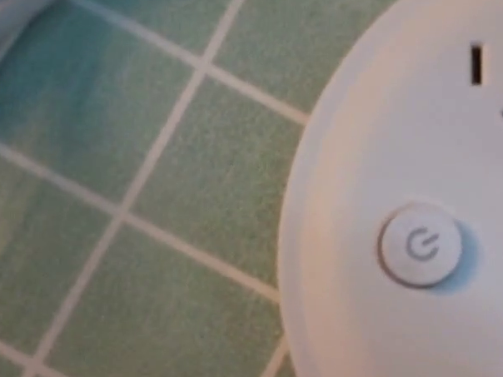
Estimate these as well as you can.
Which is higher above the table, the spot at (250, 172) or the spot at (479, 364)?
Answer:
The spot at (479, 364).
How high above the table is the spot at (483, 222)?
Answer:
Around 0.032 m.
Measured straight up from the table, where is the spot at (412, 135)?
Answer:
Around 0.031 m.
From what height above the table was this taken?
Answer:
Around 0.171 m.
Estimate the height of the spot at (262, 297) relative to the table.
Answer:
Around 0.000 m.
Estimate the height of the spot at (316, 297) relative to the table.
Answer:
Around 0.028 m.
